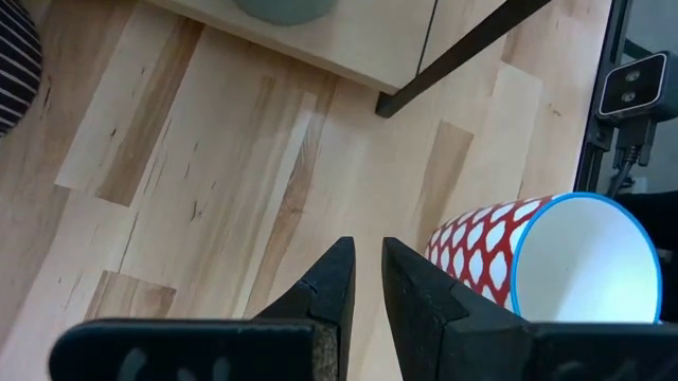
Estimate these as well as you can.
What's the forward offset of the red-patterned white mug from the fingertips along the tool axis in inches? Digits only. 3.3
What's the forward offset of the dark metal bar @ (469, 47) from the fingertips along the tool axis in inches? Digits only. 2.6
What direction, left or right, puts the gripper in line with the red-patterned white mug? right
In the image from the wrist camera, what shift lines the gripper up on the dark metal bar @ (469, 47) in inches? right: 1.8 / up: 2.5
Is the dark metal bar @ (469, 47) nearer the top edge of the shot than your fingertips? yes
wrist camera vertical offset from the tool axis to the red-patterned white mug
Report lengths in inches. down: 1.9
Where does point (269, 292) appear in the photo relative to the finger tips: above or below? below
